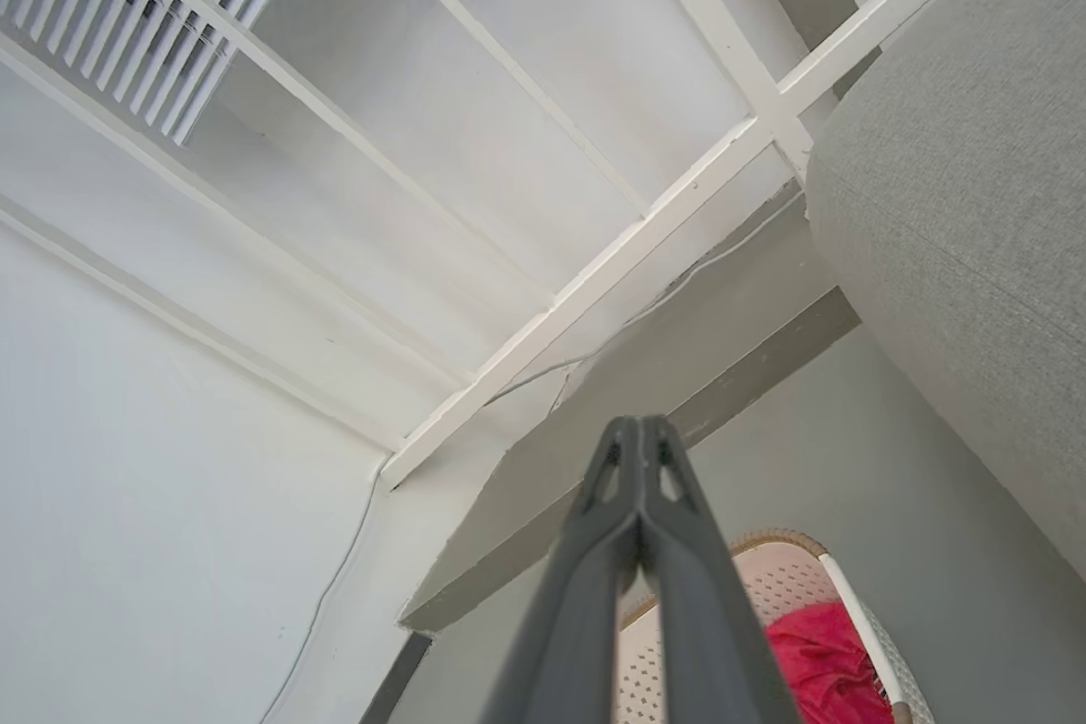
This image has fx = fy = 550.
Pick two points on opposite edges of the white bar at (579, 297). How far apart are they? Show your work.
Physical span ≈ 80.7 cm
Endpoints: (383, 482), (762, 125)
Span in pixels = √((762 - 383)² + (482 - 125)²) = 521 px
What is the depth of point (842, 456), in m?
0.601
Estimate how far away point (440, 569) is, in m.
0.974
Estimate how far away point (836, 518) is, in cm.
56.1
